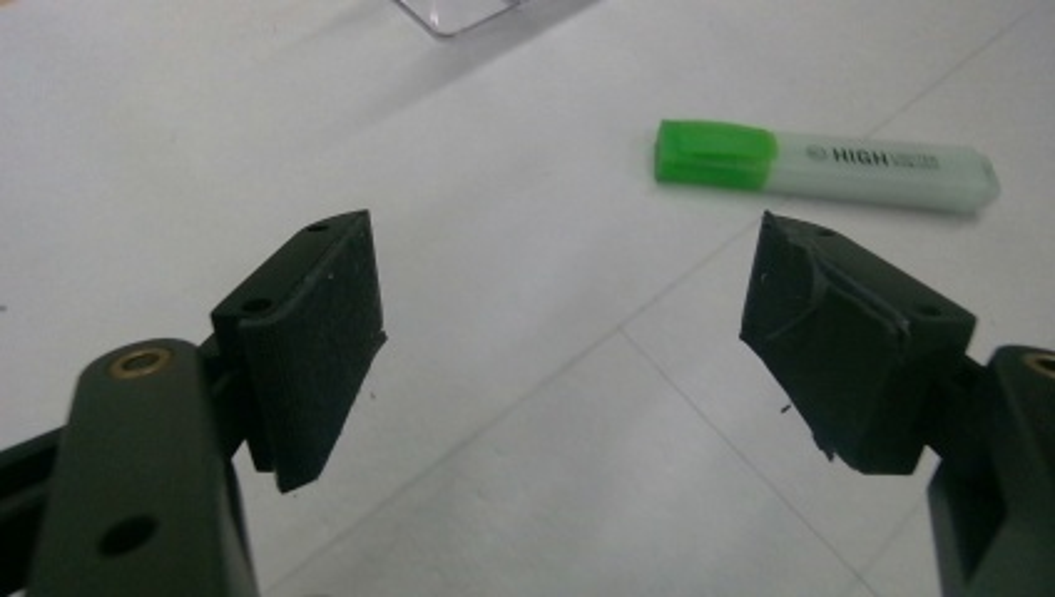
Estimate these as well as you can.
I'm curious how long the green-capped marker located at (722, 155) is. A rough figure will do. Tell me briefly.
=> Looks like 5 in.
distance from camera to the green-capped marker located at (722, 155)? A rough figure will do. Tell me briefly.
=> 8 in or so.
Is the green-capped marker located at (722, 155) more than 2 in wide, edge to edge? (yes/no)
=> no
